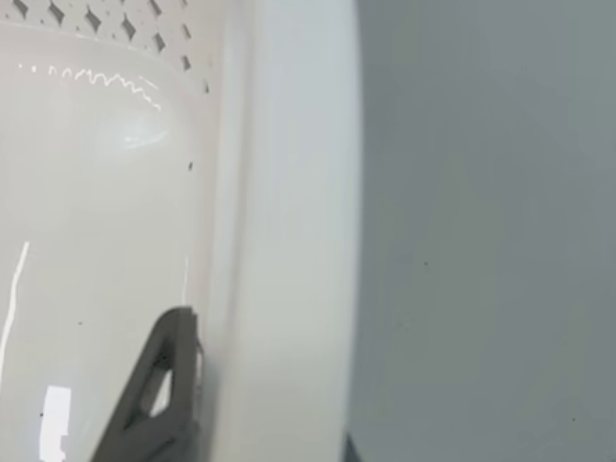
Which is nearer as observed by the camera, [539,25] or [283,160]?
[283,160]

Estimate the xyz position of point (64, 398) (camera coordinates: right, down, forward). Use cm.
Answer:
(-7.5, 5.2, 20.3)

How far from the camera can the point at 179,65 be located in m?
0.20

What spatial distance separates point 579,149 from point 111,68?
146mm

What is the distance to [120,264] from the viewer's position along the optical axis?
0.21 m

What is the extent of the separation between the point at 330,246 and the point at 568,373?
181 mm

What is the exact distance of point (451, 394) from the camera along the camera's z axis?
217mm

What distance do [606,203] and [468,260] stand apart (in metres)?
0.04

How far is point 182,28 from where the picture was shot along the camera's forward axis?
176 mm

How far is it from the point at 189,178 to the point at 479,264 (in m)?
0.09

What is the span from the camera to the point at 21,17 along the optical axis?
0.19 m

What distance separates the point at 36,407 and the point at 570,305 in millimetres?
165

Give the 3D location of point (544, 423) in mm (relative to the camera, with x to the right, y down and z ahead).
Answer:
(70, 58, 216)

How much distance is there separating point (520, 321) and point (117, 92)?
0.468ft

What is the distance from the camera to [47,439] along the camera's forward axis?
202 mm

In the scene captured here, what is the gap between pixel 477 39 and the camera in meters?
0.22

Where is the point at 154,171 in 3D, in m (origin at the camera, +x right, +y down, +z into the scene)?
(-0.048, -0.019, 0.209)

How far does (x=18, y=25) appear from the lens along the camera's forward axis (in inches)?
7.70

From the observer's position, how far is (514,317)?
0.715ft

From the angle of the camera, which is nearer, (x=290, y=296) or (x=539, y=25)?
(x=290, y=296)
